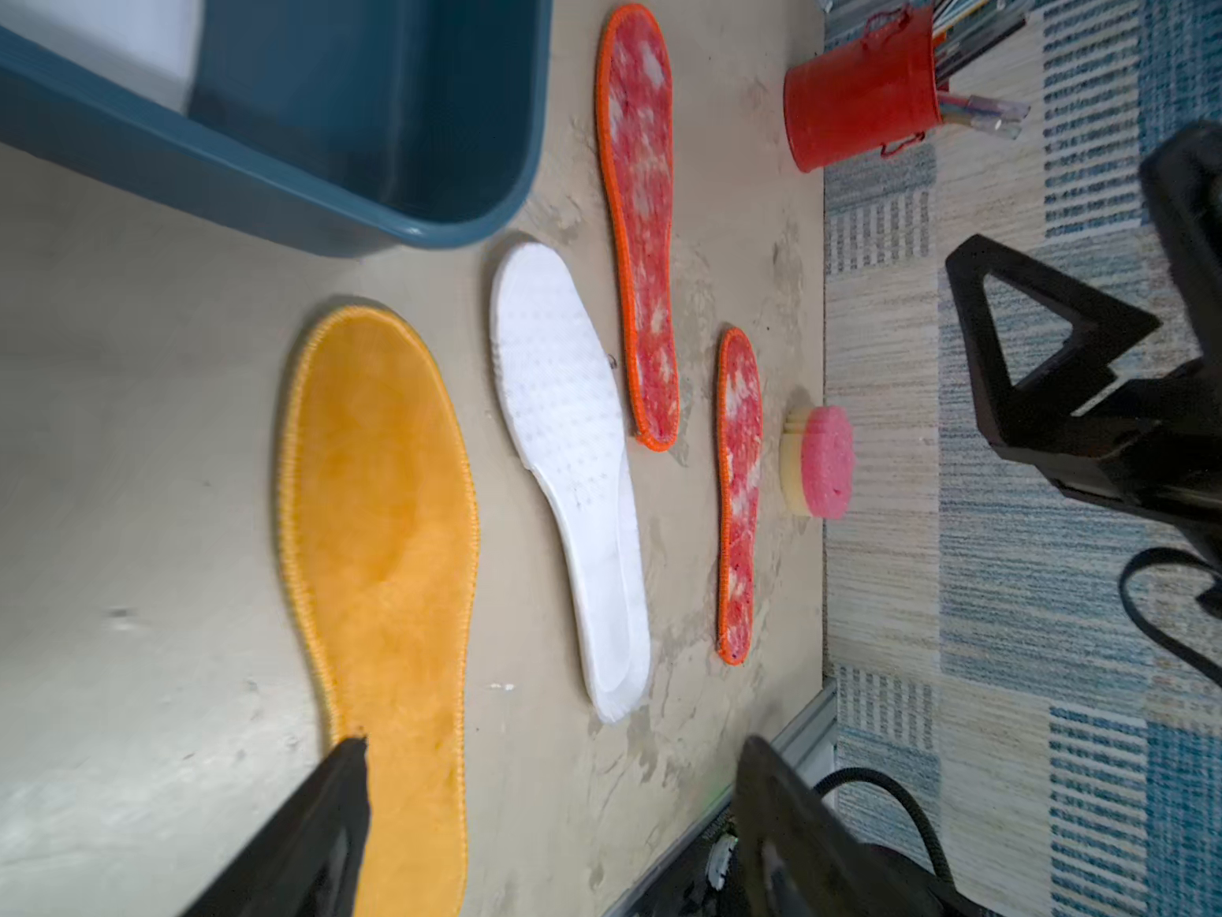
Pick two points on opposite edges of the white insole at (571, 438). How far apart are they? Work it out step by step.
Physical size ~ 23.3 cm
Edge pixels: (514, 248), (646, 684)
Apparent size = sqrt((646 - 514)**2 + (684 - 248)**2) = 456 px
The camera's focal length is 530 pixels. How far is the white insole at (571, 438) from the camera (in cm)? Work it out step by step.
Depth = focal length * physical size / apparent size = 530 * 23.3 / 456 = 27.1 cm
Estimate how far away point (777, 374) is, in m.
0.487
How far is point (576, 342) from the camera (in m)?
0.272
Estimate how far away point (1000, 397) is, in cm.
22.5
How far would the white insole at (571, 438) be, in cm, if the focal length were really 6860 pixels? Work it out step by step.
Depth = focal length * physical size / apparent size = 6860 * 23.3 / 456 = 350.5 cm
